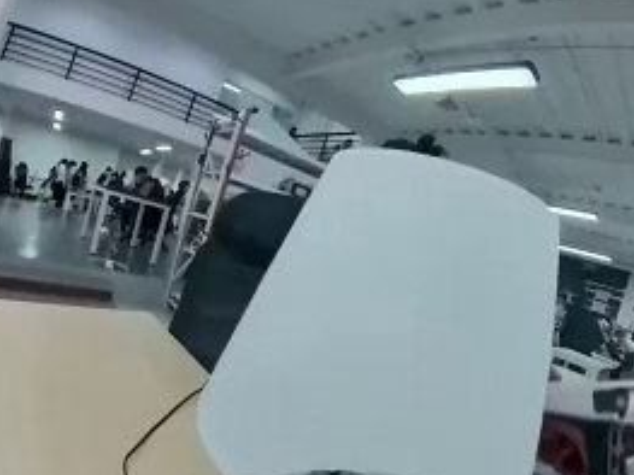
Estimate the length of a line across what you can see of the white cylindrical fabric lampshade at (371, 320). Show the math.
Actual span ≈ 15.9 cm
Edge pixels: (248, 311), (551, 335)
Span in the image = √((551 - 248)² + (335 - 311)²) = 304 px
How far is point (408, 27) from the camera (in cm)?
241.5
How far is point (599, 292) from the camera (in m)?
4.365
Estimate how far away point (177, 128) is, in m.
4.447
